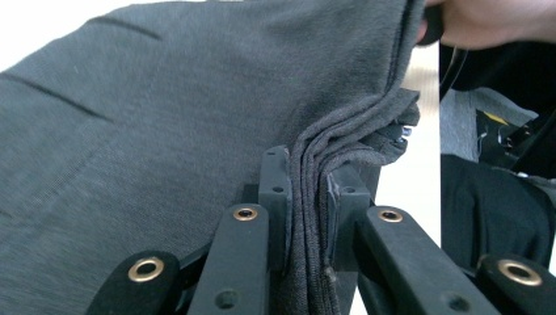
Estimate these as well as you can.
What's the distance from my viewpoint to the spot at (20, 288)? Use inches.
About 4.5 in
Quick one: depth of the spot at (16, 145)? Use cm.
About 15.9 cm
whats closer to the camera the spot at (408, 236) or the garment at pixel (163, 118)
The spot at (408, 236)
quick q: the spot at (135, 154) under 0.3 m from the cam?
Yes
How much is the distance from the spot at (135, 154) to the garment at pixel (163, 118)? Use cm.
About 2.7 cm
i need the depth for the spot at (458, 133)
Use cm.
About 112.4 cm
